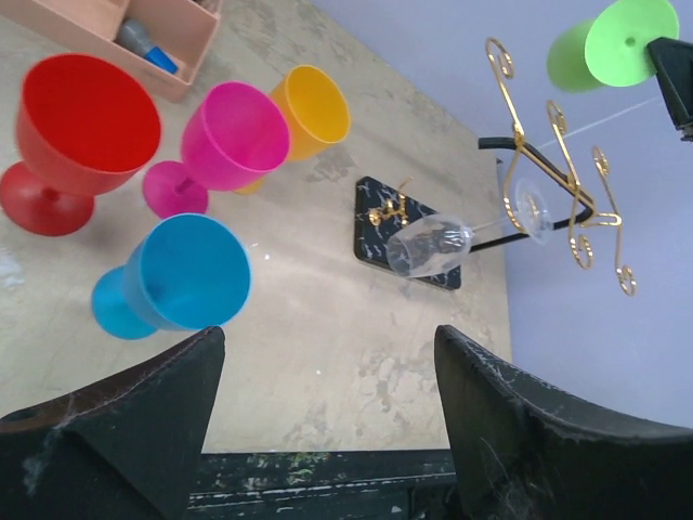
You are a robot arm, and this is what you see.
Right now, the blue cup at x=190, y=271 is 25.5 centimeters from the gripper tips.
